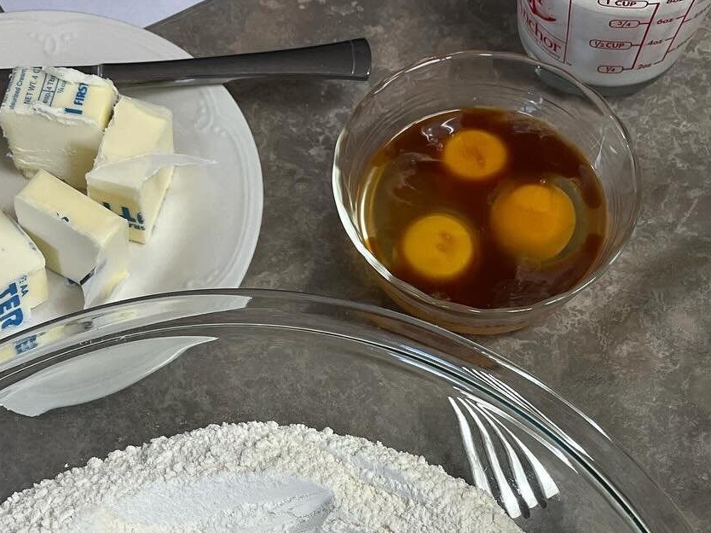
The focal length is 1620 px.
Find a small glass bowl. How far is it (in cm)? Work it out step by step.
Location: (487, 92)
Edge pixels: (333, 169), (634, 160)
Size in the image = sqrt((634 - 333)^2 + (169 - 160)^2) = 301 px
Actual size ≈ 11.6 cm
Depth = focal length * actual size / size in the image = 1620 * 11.6 / 301 = 62.4 cm
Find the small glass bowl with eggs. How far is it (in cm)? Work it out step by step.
Location: (484, 188)
Edge pixels: (333, 176), (638, 203)
Size in the image = sqrt((638 - 333)^2 + (203 - 176)^2) = 306 px
Actual size ≈ 11.7 cm
Depth = focal length * actual size / size in the image = 1620 * 11.7 / 306 = 61.9 cm
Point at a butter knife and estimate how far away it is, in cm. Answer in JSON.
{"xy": [118, 74], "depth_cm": 64.2}
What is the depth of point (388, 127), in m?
0.63
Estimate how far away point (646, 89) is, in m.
0.67
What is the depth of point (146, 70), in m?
0.64
